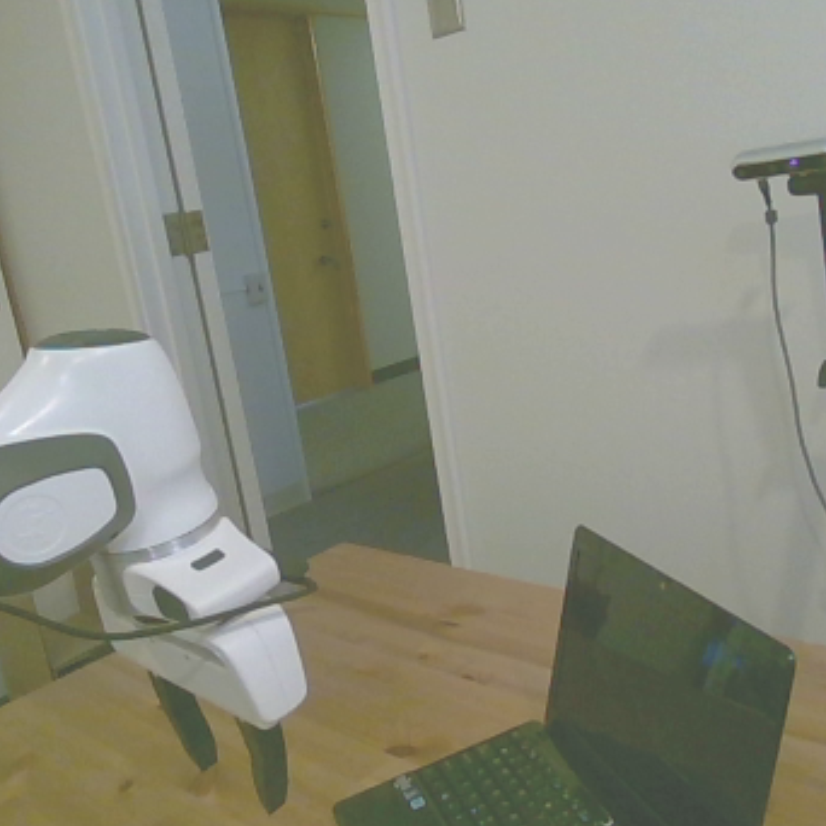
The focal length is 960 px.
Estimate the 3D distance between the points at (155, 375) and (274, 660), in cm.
19.0
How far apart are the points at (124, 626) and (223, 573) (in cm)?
14.9
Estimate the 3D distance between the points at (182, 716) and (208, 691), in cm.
9.5
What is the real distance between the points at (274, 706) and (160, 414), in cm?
19.5
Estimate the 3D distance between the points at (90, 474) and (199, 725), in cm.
27.3
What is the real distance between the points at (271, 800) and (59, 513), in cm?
27.2
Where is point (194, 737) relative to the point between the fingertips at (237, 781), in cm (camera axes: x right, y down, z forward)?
-3.6, -2.8, 1.4
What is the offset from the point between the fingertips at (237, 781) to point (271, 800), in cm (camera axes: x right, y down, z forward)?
3.3, 0.1, -3.6
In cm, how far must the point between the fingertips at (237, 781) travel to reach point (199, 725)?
5.2
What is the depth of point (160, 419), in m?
0.582
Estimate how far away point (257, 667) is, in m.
0.589
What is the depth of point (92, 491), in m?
0.538
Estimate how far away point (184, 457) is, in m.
0.598
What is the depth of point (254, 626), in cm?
59.2
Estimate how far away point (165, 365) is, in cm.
59.1
